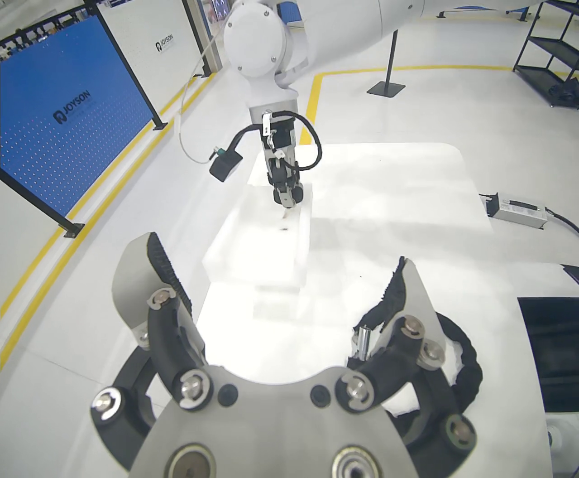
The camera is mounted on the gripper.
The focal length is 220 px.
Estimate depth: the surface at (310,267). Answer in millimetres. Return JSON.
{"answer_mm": 468}

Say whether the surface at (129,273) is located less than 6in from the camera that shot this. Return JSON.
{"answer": true}

